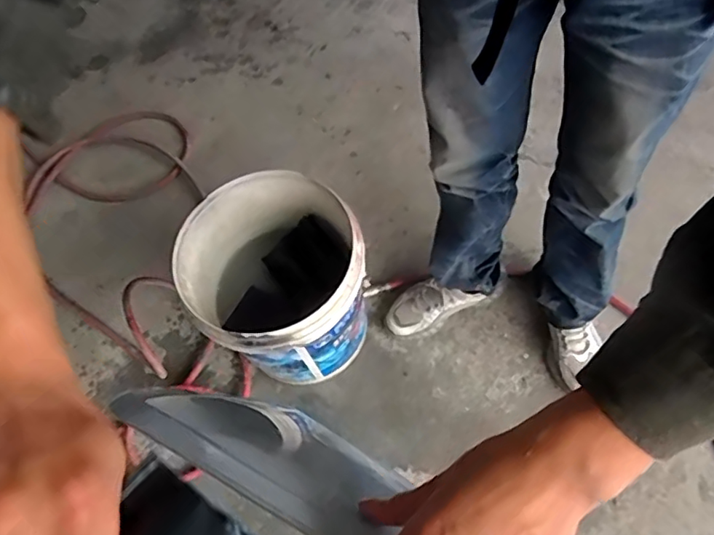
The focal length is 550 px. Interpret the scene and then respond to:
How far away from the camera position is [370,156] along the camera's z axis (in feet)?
4.63

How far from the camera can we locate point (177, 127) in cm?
148.3

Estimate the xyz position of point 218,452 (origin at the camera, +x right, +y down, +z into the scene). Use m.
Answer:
(-0.101, 0.135, 0.402)

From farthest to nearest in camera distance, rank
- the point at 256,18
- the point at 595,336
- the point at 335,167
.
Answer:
1. the point at 256,18
2. the point at 335,167
3. the point at 595,336

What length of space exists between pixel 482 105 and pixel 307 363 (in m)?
0.54

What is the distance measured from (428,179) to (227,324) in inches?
24.69

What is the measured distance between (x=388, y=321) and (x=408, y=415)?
0.20m

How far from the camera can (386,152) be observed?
141.9 centimetres

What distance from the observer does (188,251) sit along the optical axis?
37.84 inches

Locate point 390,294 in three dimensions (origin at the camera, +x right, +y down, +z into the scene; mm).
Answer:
(74, 59, 1213)

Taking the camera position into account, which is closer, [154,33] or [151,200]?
[151,200]

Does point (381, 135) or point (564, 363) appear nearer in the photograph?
point (564, 363)

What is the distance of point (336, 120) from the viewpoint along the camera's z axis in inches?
57.80

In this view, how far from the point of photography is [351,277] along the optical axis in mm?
866

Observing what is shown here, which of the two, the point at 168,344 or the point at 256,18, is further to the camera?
the point at 256,18

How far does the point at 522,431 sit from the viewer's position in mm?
311

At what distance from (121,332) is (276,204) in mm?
522

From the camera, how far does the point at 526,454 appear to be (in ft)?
0.97

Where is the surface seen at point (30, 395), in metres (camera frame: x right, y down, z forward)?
(-0.138, 0.054, 0.233)

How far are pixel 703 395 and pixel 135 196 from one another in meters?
1.38

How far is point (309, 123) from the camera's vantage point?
1.48 meters

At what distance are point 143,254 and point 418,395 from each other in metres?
0.75

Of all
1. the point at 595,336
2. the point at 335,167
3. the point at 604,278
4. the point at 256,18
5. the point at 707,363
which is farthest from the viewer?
the point at 256,18
